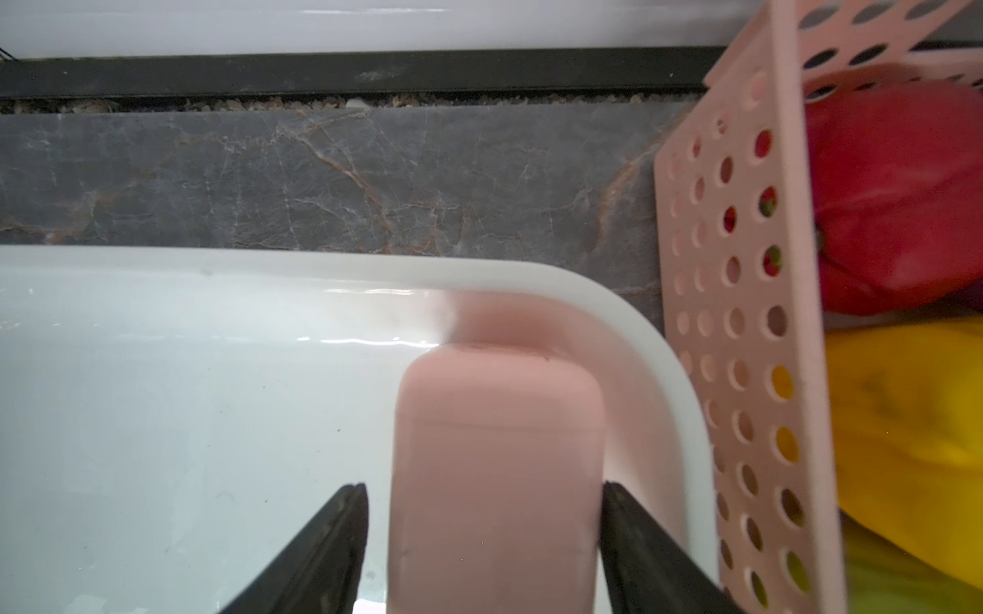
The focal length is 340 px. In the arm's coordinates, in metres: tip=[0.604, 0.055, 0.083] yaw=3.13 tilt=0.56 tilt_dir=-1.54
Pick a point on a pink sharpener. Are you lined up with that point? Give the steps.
Pink sharpener: at (494, 468)
Going straight down, the gripper lands at: (483, 501)
Error right in the picture ≈ 0.003 m
Error up in the picture ≈ 0.013 m
Picture right, in the arm's axes = (cos(yaw), sin(yaw)) = (cos(3.13), sin(3.13)) = (-1.000, 0.012)
Picture up, in the arm's axes = (-sin(yaw), cos(yaw)) = (-0.012, -1.000)
Move = error right * picture right + error up * picture up = 0.003 * (-1.000, 0.012) + 0.013 * (-0.012, -1.000) = (-0.003, -0.013) m
Target = tip + move = (0.604, 0.055) + (-0.003, -0.013) = (0.601, 0.042) m
Distance to move = sqrt((-0.003)^2 + (-0.013)^2) = 0.013 m
Lined up (within 0.02 m)? 0.013 < 0.02, so yes
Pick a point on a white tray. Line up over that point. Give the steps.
White tray: at (266, 261)
Going straight down, the gripper lands at: (483, 501)
Error right in the picture ≈ -0.060 m
Error up in the picture ≈ 0.061 m
Picture right, in the arm's axes = (cos(yaw), sin(yaw)) = (cos(3.13), sin(3.13)) = (-1.000, 0.012)
Picture up, in the arm's axes = (-sin(yaw), cos(yaw)) = (-0.012, -1.000)
Move = error right * picture right + error up * picture up = -0.060 * (-1.000, 0.012) + 0.061 * (-0.012, -1.000) = (0.059, -0.062) m
Target = tip + move = (0.604, 0.055) + (0.059, -0.062) = (0.663, -0.007) m
Distance to move = sqrt(0.059^2 + (-0.062)^2) = 0.086 m
Lined up before the move (within 0.02 m)? 0.086 >= 0.02, so no
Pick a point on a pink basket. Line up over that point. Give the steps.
Pink basket: at (744, 329)
Going straight down, the gripper lands at: (483, 501)
Error right in the picture ≈ 0.079 m
Error up in the picture ≈ 0.045 m
Picture right, in the arm's axes = (cos(yaw), sin(yaw)) = (cos(3.13), sin(3.13)) = (-1.000, 0.012)
Picture up, in the arm's axes = (-sin(yaw), cos(yaw)) = (-0.012, -1.000)
Move = error right * picture right + error up * picture up = 0.079 * (-1.000, 0.012) + 0.045 * (-0.012, -1.000) = (-0.080, -0.044) m
Target = tip + move = (0.604, 0.055) + (-0.080, -0.044) = (0.524, 0.011) m
Distance to move = sqrt((-0.080)^2 + (-0.044)^2) = 0.091 m
Lined up before the move (within 0.02 m)? 0.091 >= 0.02, so no
